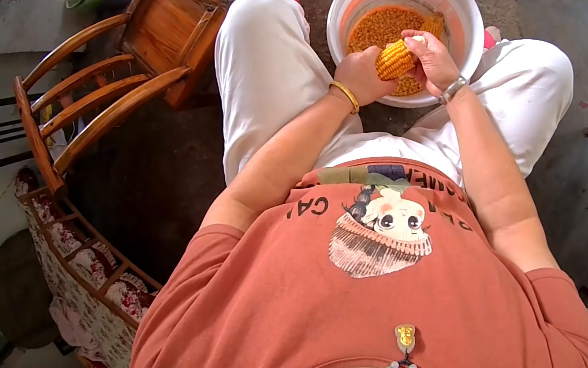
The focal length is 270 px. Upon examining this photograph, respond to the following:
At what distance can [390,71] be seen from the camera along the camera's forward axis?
0.38 m

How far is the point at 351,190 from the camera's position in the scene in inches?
11.29

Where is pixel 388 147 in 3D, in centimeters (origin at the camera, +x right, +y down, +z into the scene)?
(13.3, -5.2, 36.6)

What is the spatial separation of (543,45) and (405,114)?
54.9cm

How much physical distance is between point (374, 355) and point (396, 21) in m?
0.78

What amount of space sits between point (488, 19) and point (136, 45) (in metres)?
1.10

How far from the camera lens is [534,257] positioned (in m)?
0.21

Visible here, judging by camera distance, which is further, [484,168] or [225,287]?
[484,168]

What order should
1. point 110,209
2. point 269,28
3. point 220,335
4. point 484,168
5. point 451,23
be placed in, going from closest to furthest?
point 220,335
point 484,168
point 269,28
point 451,23
point 110,209

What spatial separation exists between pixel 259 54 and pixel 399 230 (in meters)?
0.30

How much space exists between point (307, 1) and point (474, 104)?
0.68m

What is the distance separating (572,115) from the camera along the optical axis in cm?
60.2

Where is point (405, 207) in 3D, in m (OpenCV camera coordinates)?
(0.109, 0.024, 0.251)

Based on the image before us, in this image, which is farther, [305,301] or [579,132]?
[579,132]

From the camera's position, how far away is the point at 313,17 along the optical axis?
746mm

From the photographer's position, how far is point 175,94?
0.60 meters

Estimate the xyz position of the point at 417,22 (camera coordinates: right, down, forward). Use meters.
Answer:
(0.326, -0.461, 0.607)

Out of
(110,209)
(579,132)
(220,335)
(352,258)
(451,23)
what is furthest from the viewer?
(110,209)

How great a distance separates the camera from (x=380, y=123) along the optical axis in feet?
2.67

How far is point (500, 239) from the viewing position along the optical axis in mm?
273

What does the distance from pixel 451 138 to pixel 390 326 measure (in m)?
0.33

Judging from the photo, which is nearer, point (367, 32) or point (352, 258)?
point (352, 258)

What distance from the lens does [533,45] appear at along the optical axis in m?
0.27
